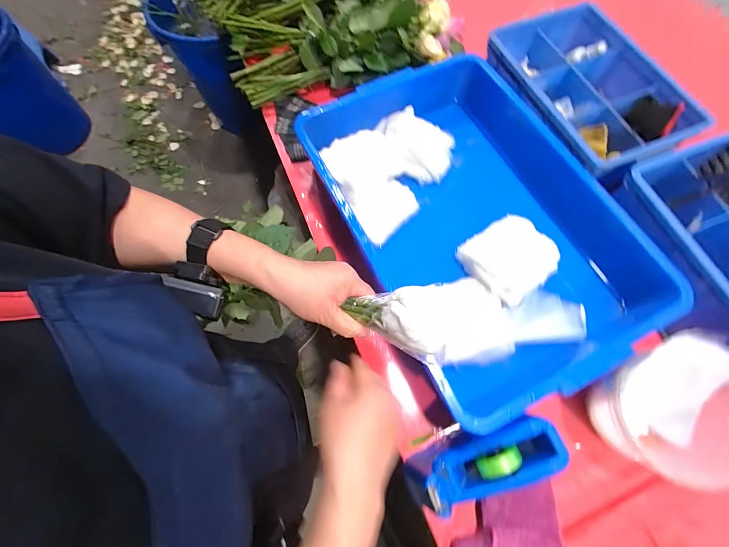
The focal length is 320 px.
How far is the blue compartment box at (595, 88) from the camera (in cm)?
63.3
